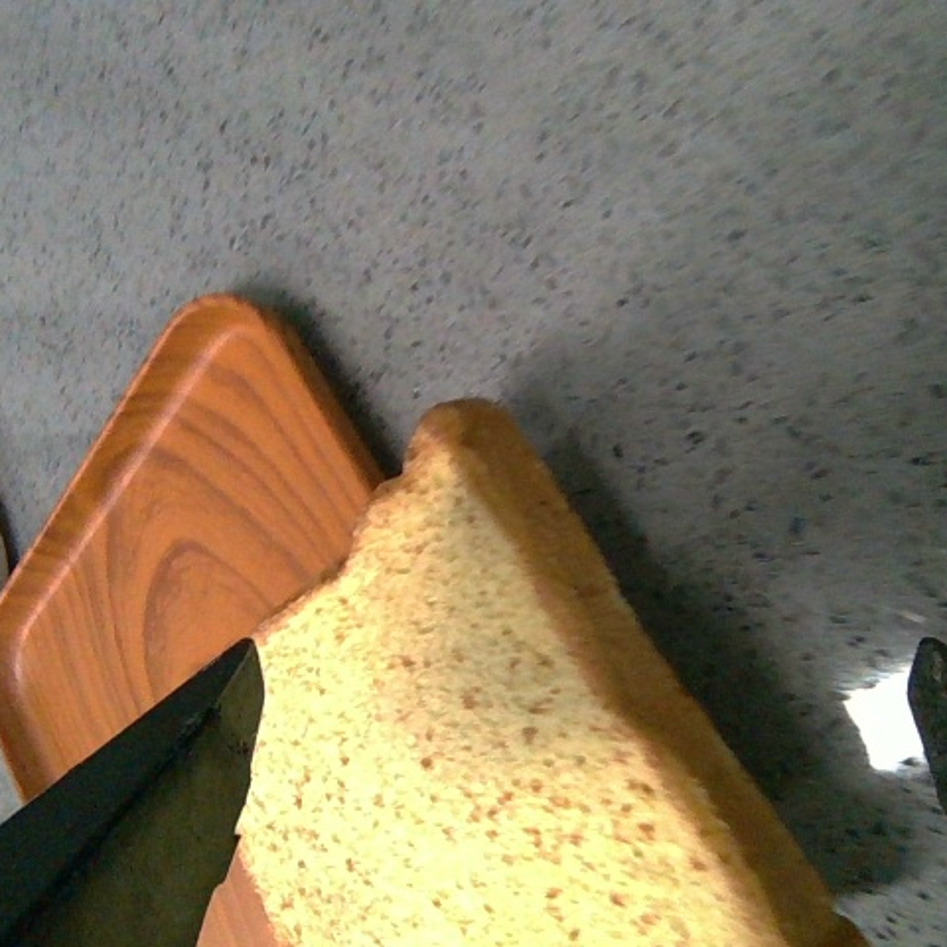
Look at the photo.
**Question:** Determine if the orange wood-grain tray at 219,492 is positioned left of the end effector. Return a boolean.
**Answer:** True

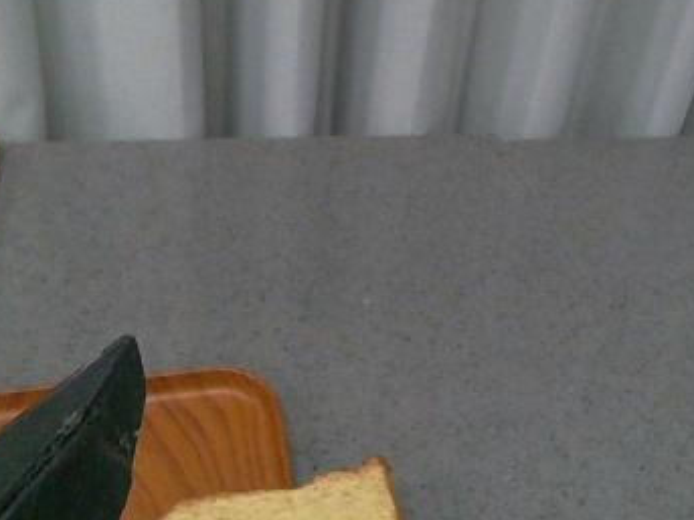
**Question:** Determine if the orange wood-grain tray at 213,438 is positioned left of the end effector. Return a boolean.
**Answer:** True

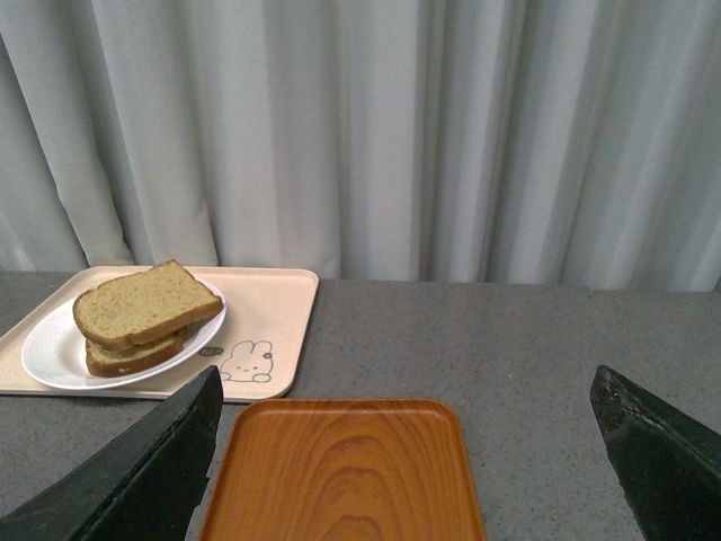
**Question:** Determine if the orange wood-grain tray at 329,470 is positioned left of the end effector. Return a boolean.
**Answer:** True

